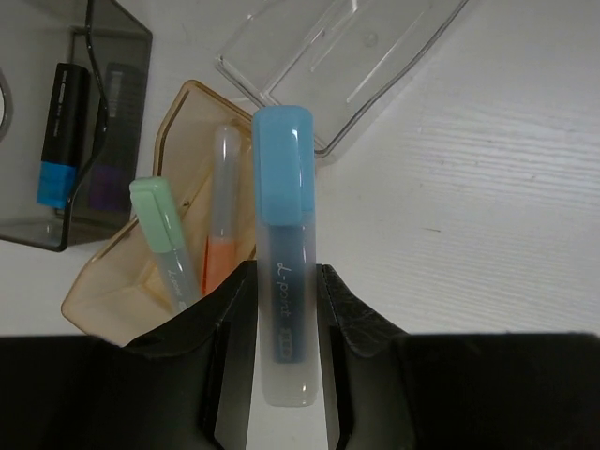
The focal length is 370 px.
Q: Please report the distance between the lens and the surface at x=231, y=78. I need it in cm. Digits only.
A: 25.7
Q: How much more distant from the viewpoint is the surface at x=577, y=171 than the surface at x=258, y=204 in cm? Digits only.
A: 8.6
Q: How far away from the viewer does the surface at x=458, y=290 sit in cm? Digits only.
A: 23.9
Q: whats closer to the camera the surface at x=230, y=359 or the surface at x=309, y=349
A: surface at x=230, y=359
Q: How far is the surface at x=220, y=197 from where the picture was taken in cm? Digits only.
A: 24.5
